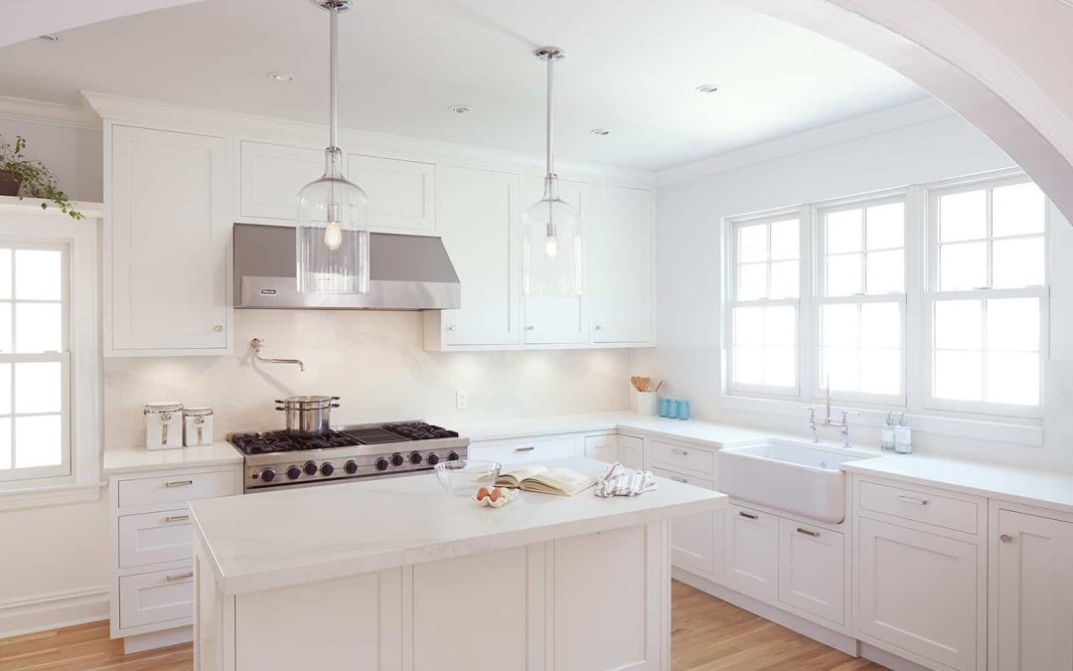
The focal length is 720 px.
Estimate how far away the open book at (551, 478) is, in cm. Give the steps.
Opposite edges: (499, 474), (594, 484)
Physical span ≈ 35.5 cm
Span in the image = √((594 − 499)² + (484 − 474)²) = 96 px
Distance = focal length × physical span ÷ span in the image = 720 × 35.5 ÷ 96 = 266.2 cm
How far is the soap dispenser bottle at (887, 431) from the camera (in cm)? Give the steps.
Opposite edges: (888, 412), (888, 451)
Physical span ≈ 20.8 cm
Span in the image = 451 − 412 = 39 px
Distance = focal length × physical span ÷ span in the image = 720 × 20.8 ÷ 39 = 384.0 cm
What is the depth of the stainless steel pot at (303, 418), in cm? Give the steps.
Opposite edges: (275, 404), (340, 404)
Physical span ≈ 37.5 cm
Span in the image = 340 − 275 = 65 px
Distance = focal length × physical span ÷ span in the image = 720 × 37.5 ÷ 65 = 415.4 cm
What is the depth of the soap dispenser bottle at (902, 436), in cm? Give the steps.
Opposite edges: (902, 412), (902, 454)
Physical span ≈ 21.6 cm
Span in the image = 454 − 412 = 42 px
Distance = focal length × physical span ÷ span in the image = 720 × 21.6 ÷ 42 = 370.3 cm
